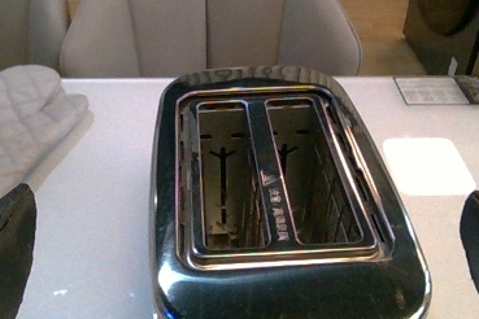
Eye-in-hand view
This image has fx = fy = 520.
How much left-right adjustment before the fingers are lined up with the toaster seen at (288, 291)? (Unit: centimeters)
right 3.4
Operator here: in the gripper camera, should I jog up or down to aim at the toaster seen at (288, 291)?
down
